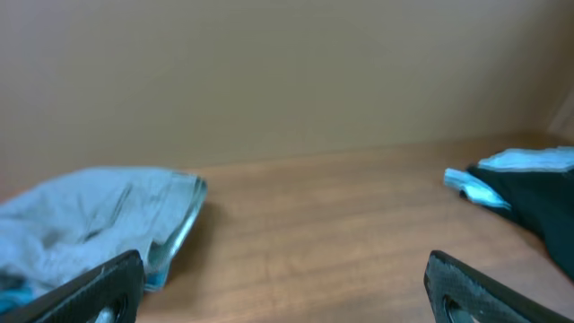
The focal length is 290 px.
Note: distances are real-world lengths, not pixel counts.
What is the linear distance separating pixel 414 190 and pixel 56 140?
2.364 feet

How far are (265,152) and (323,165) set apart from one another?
13.8 centimetres

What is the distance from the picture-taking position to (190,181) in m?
0.466

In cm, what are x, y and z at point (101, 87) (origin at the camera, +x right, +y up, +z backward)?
(-33.9, 13.7, -52.7)

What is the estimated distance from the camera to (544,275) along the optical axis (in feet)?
1.402

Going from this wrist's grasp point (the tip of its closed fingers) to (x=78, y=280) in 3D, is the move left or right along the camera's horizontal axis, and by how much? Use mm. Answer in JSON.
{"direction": "left", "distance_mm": 51}

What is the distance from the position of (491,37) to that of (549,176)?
13.39 inches

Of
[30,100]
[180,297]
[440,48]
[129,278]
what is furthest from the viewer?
[440,48]

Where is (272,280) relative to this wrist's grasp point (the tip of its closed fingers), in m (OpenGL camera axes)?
(-0.021, -0.134, -0.317)

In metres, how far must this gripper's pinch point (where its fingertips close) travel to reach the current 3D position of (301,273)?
0.353

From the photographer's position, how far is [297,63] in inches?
23.34

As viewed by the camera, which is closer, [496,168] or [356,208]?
[356,208]

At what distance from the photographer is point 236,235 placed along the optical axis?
485 mm

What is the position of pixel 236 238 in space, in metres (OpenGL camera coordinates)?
(-0.084, -0.125, -0.479)

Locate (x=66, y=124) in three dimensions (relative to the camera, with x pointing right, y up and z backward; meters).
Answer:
(-0.418, 0.072, -0.545)

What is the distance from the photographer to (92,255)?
0.328 m

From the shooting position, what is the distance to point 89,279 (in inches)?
2.81

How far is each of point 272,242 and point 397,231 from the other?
218 millimetres

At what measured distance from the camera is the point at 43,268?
0.311 m

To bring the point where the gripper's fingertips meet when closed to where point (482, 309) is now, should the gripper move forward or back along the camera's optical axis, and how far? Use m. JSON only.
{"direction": "back", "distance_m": 0.026}

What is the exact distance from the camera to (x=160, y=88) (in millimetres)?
553

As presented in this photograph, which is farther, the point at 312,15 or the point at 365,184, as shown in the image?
the point at 365,184

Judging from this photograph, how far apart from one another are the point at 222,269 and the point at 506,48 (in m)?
0.809

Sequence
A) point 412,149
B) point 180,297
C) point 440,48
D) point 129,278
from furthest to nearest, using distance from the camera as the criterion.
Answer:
point 412,149, point 440,48, point 180,297, point 129,278

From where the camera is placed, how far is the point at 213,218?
51.9 centimetres

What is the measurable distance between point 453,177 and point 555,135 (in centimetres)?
53.5

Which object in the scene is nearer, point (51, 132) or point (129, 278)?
point (129, 278)
